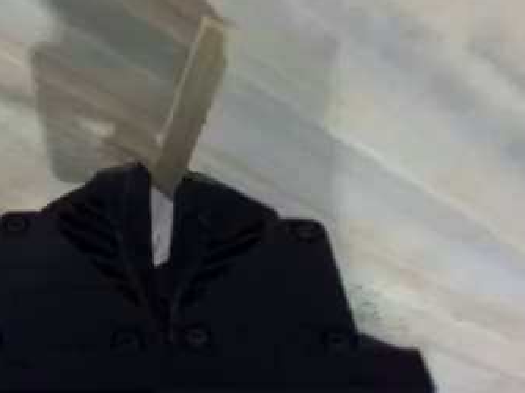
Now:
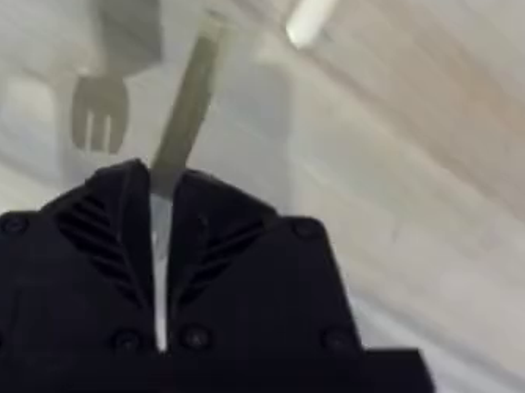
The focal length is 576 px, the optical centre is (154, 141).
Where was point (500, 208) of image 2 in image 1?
out of view
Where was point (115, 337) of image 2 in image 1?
on the gripper
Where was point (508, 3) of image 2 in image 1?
out of view
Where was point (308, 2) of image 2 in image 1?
out of view
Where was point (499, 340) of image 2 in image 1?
out of view
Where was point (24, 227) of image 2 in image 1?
on the gripper
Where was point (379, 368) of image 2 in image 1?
on the gripper
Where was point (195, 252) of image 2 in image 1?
on the gripper
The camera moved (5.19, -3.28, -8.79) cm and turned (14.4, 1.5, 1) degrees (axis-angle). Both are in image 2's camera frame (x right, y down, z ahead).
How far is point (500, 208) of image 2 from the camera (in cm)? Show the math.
Match in image 1: out of view, so can't triangulate
Estimated depth ~ 30.7 cm
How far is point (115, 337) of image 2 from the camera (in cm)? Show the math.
Match in image 1: it moves with the camera, so can't triangulate
Estimated depth ~ 11.3 cm
